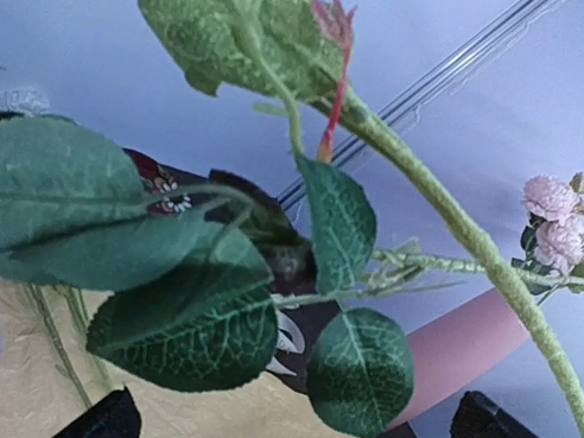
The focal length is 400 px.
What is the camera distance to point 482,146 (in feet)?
2.349

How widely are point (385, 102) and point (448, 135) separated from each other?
0.145 m

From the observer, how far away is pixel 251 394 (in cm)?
40.3

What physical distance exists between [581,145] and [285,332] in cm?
63.8

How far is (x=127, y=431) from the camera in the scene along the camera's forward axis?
88 mm

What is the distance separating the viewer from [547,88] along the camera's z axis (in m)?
0.655

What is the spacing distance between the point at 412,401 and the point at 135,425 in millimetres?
503

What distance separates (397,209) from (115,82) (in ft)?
1.887

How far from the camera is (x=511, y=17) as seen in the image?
68.3cm

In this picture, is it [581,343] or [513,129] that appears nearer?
[581,343]

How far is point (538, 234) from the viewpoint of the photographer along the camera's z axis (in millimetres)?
449

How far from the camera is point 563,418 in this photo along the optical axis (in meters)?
0.573

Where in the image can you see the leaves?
[188, 325]

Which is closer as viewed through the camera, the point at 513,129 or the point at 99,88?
the point at 99,88

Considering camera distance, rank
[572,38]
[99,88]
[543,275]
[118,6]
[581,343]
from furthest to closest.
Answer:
[572,38] → [581,343] → [543,275] → [99,88] → [118,6]

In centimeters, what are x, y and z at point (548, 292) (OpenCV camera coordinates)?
(38.3, 11.1, 50.6)

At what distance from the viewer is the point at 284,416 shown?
0.416 m

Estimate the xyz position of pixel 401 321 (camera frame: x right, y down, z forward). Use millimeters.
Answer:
(219, 204, 760)
